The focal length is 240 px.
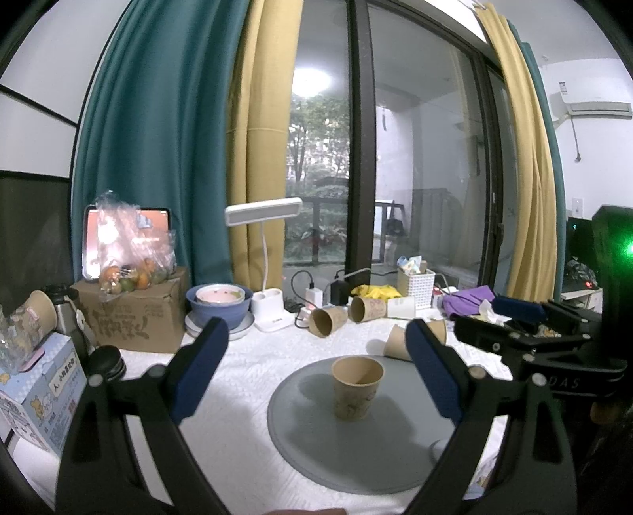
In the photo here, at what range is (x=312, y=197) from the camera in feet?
2.557

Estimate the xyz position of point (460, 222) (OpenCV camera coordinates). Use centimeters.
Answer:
(70.7, -16.5, 102.6)

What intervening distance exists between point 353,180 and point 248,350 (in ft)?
1.985

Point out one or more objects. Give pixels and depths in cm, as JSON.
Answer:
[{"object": "round grey mat", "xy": [316, 447], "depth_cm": 24.5}, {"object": "brown paper cup", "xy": [355, 387], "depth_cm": 26.9}]

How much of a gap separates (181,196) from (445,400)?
2.204 feet

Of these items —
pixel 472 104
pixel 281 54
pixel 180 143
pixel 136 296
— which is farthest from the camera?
pixel 472 104

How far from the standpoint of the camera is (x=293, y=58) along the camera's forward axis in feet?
1.619

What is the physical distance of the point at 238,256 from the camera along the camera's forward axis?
1.982 feet

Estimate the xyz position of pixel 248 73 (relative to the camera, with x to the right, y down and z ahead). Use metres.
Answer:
(-0.160, -0.435, 0.442)

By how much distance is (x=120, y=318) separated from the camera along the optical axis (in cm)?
35.8

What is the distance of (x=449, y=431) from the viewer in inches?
9.69

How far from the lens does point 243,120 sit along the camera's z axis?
1.599 ft

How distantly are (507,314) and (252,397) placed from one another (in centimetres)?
37.3

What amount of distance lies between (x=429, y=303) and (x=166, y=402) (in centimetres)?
78.0

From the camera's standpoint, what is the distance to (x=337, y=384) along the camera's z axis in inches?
11.24

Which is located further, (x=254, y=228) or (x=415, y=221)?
(x=415, y=221)

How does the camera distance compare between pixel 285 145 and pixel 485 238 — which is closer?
pixel 285 145

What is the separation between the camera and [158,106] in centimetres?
43.8
